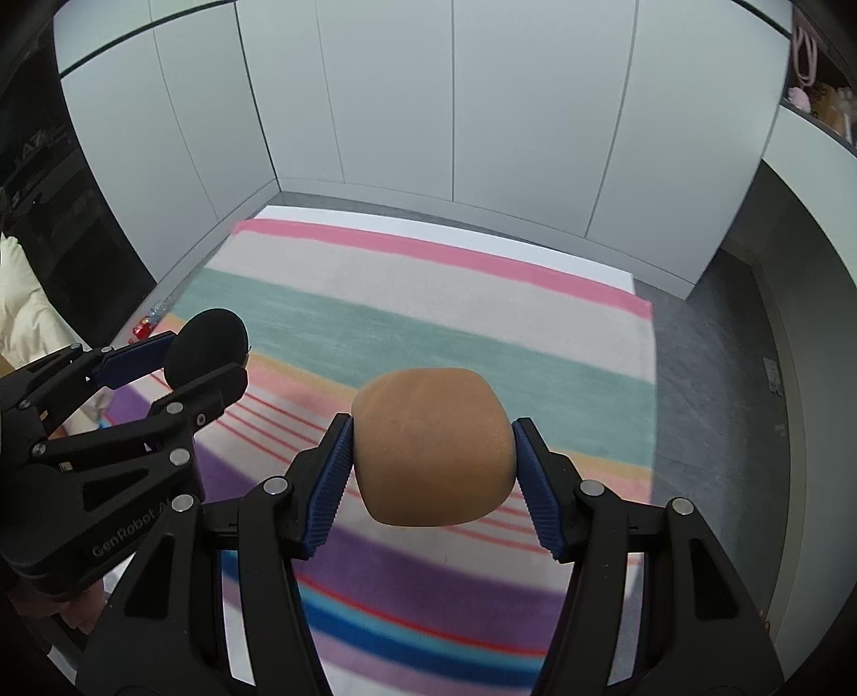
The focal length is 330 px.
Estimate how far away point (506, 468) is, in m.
0.100
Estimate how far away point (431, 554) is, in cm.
19.4
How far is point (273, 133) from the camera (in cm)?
112.4
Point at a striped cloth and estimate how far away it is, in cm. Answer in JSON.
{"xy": [448, 610], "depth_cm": 16.8}
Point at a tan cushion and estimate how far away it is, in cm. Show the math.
Location: (433, 431)
Edge pixels: (354, 451), (514, 442)
Apparent size = sqrt((514 - 354)^2 + (451 - 442)^2) = 160 px
True size ≈ 5.3 cm
Distance from the camera = focal length * true size / apparent size = 330 * 5.3 / 160 = 10.9 cm
